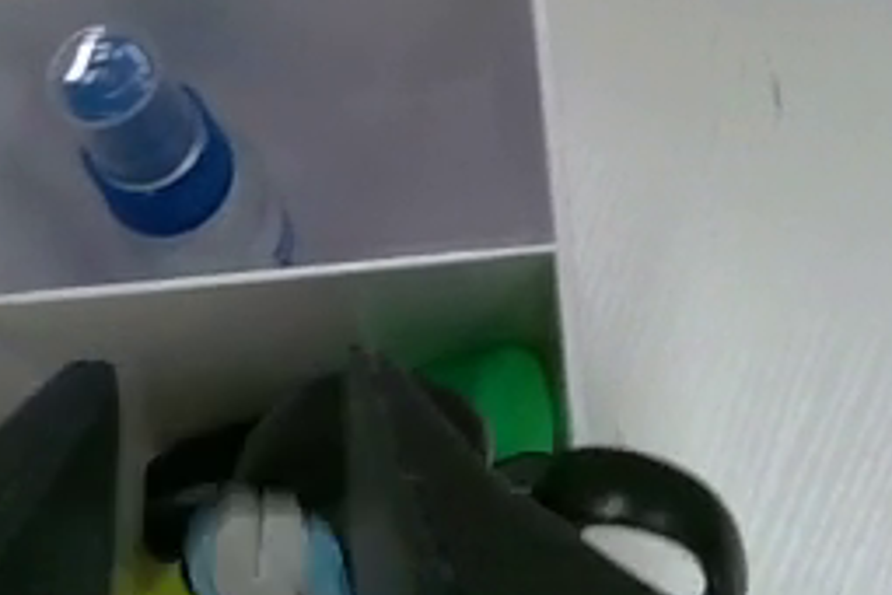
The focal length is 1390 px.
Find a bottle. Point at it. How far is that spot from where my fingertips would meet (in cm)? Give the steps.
Where the fingertips would meet: at (230, 388), depth ≈ 14.9 cm
Bottle: at (176, 180), depth ≈ 21.6 cm
Ahead = object depth - fingertip depth = 21.6 - 14.9 = 6.7 cm
Right of the fingertips ≈ -1.1 cm
Down from the fingertips ≈ -2.4 cm
Total distance = √(ahead² + right² + down²) = √(6.7² + (-1.1)² + (-2.4)²) = 7.2 cm
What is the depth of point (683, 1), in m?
0.334
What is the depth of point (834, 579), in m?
0.280
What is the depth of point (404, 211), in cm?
26.1
